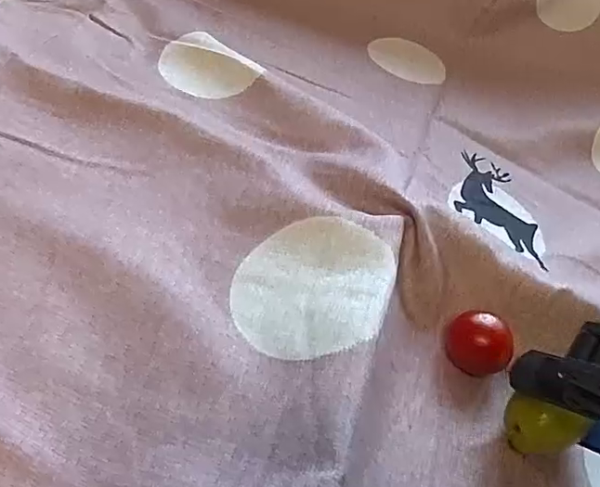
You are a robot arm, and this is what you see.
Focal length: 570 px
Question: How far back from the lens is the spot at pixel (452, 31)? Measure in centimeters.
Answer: 47.9 cm

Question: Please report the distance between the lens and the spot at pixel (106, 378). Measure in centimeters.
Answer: 18.4 cm

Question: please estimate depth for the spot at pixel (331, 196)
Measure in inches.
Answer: 10.5 in

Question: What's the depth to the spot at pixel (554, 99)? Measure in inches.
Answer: 17.6 in

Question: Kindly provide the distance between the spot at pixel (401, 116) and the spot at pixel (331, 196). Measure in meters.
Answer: 0.144 m

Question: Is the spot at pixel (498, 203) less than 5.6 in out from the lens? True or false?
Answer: false

